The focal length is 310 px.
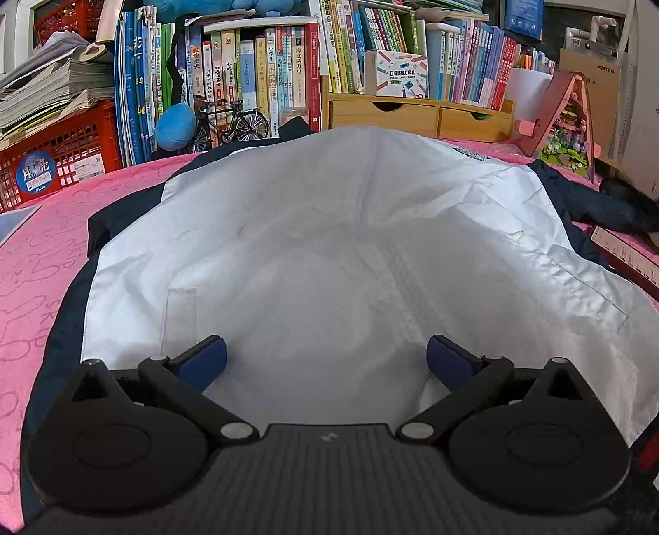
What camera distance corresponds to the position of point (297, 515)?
37 millimetres

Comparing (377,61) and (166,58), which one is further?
(377,61)

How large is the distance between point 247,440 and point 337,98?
0.549 meters

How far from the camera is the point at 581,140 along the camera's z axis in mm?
450

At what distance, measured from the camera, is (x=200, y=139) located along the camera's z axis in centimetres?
45.3

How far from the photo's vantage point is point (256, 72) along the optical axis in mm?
457

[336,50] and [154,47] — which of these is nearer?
[154,47]

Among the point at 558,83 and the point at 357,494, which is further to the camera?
the point at 558,83

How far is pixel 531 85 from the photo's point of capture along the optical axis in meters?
0.516

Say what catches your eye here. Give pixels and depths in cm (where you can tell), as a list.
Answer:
- jacket (330, 255)
- pink toy house (564, 119): 44.6 cm
- wooden drawer box (416, 115): 53.7 cm

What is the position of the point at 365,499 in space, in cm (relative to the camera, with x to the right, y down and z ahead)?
(0.6, 3.9, 4.1)

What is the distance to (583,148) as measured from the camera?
45.5 cm

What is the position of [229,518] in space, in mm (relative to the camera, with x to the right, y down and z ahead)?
(-16, 40, 35)

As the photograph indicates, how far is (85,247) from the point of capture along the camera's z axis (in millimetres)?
235

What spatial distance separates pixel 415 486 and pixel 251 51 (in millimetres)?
590

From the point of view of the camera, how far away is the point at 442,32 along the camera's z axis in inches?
18.53

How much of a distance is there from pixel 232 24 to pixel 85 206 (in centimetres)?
36.3

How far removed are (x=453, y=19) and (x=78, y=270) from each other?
2.515 ft
